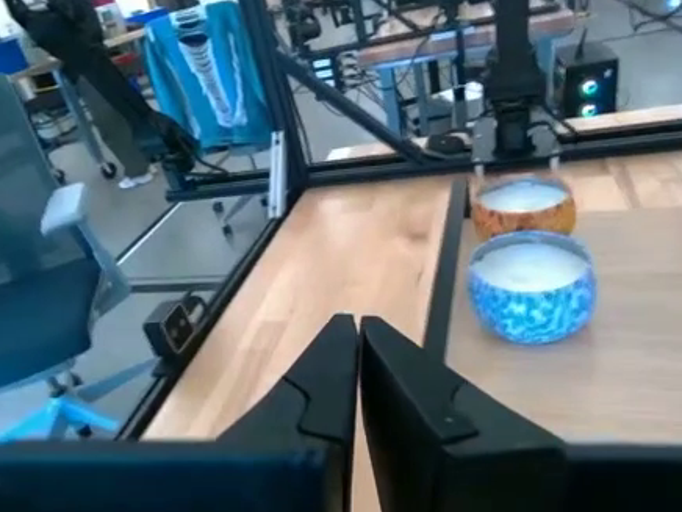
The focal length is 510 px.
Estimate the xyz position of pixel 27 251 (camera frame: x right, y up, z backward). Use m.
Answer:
(-0.937, 0.014, -1.462)

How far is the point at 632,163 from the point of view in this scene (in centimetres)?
72.3

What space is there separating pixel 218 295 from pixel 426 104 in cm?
190.0

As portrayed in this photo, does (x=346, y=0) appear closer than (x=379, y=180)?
No

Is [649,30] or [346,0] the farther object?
[649,30]

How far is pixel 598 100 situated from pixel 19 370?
2.65 metres

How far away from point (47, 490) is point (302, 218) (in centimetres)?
77.2

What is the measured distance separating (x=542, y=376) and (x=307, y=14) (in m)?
2.04

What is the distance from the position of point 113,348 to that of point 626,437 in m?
2.16

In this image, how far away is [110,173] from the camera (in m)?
4.14

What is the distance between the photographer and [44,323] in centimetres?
125.9

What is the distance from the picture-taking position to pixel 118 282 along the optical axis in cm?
150.9

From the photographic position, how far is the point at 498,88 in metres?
0.73

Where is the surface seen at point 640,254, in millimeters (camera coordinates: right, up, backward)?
(177, 1, -309)

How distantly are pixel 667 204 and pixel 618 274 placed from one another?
0.40 m

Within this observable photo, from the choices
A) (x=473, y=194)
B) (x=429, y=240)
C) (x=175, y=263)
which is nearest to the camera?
(x=473, y=194)

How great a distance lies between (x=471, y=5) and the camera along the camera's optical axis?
6.547ft

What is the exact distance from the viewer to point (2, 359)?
119.1cm

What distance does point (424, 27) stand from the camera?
2.03m

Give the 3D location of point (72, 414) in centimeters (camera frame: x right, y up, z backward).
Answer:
(-84.1, -49.5, -154.5)

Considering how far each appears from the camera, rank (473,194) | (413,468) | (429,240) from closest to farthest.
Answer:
(413,468), (473,194), (429,240)

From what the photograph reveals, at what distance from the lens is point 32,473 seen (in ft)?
0.11
